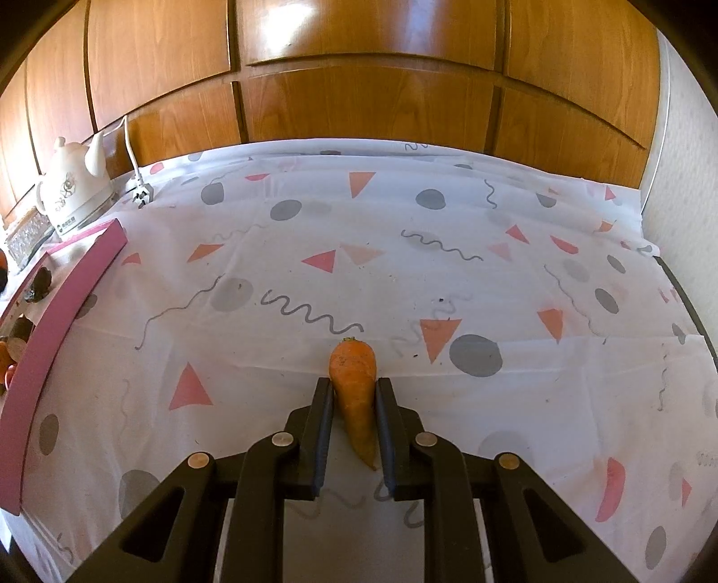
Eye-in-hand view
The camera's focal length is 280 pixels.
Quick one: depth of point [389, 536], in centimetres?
7.8 cm

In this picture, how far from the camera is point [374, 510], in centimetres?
8.6 cm

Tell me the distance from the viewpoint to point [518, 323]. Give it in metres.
0.149 m

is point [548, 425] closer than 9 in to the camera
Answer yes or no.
yes

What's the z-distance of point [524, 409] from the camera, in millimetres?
111 mm

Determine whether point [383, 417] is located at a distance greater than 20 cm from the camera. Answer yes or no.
no

